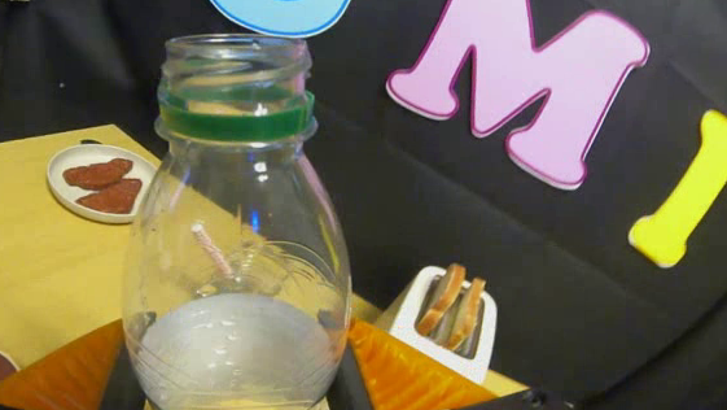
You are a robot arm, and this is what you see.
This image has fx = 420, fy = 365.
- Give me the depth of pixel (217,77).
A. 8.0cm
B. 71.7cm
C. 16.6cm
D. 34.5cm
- A
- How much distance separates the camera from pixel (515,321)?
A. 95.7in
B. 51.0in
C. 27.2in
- C
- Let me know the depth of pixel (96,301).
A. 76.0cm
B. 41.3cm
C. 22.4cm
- B
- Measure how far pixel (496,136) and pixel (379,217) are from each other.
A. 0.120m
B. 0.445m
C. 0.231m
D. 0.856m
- C
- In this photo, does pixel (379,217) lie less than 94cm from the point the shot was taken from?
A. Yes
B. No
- A
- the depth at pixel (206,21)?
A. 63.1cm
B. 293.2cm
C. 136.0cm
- A
